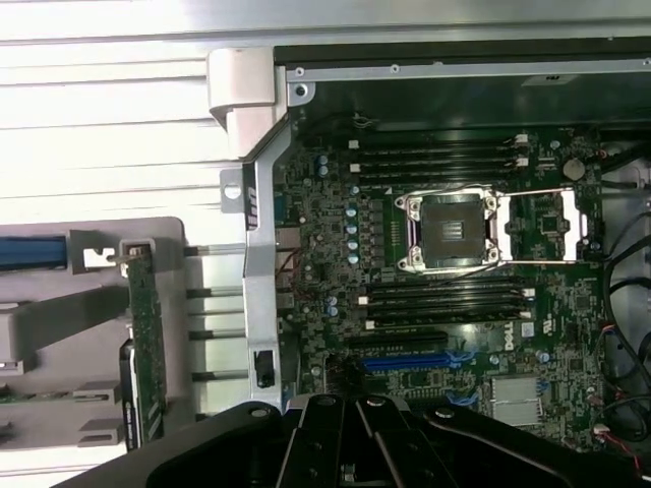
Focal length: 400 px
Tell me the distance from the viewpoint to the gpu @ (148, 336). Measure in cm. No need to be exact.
In camera coordinates, the gpu @ (148, 336) has a depth of 32 cm.
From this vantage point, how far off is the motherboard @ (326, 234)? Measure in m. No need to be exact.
The motherboard @ (326, 234) appears at a camera distance of 0.36 m.
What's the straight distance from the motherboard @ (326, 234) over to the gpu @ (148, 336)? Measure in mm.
Taking depth into account, the motherboard @ (326, 234) and the gpu @ (148, 336) are 169 mm apart.
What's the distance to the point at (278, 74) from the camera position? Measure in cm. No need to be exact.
The distance from the camera to the point at (278, 74) is 21 cm.
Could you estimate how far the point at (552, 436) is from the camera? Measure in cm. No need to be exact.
The camera sees the point at (552, 436) at a depth of 37 cm.
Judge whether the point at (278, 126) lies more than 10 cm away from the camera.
yep
